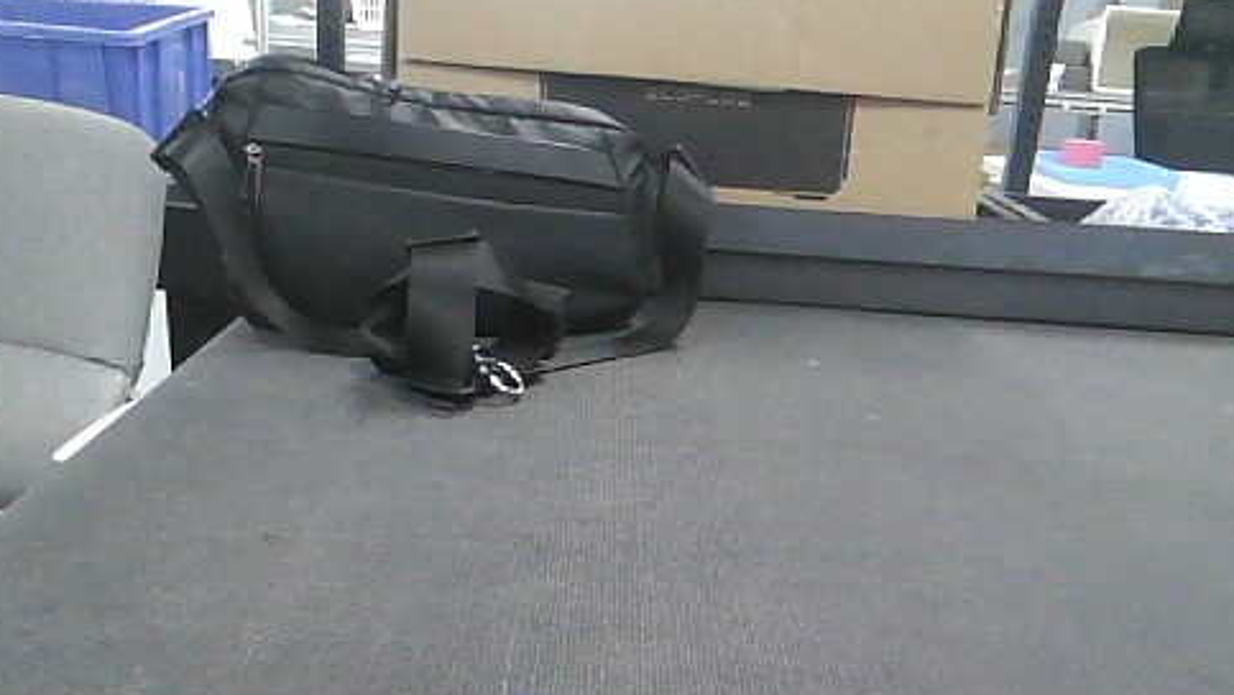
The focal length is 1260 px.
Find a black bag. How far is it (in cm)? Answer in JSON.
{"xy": [458, 200], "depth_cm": 82.8}
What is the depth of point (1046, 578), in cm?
54.7
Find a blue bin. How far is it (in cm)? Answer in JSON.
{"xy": [49, 49], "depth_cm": 147.1}
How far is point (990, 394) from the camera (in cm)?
80.6
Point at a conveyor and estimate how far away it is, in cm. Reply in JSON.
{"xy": [969, 594], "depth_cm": 52.7}
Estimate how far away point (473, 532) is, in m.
0.558
